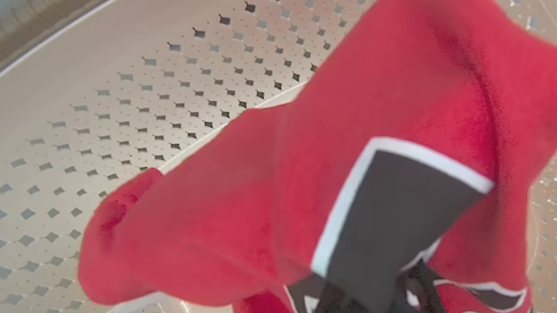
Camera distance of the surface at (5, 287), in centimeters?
About 20.8 cm
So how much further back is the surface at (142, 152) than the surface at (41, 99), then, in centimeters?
About 7.0 cm
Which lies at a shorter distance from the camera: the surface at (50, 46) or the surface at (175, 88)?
The surface at (50, 46)
